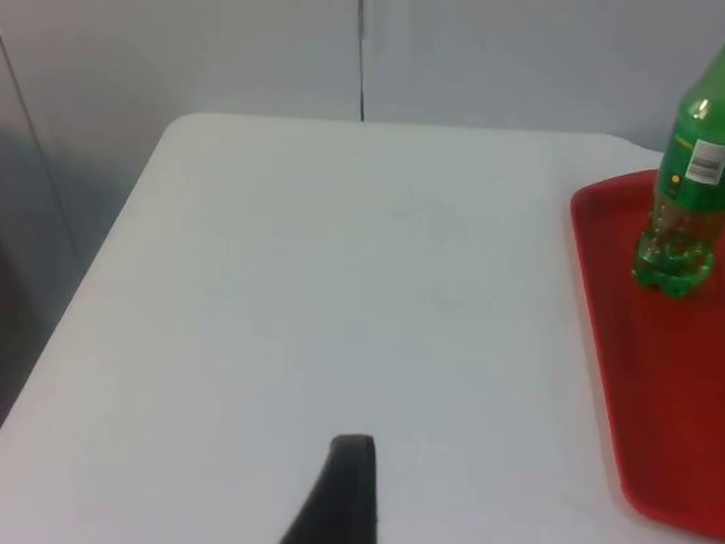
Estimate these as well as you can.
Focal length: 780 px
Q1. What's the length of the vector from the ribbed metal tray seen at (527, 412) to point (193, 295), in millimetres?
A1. This photo doesn't show any ribbed metal tray.

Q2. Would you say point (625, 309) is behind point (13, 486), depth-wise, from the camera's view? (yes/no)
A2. yes

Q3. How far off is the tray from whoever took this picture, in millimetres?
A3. 597 mm

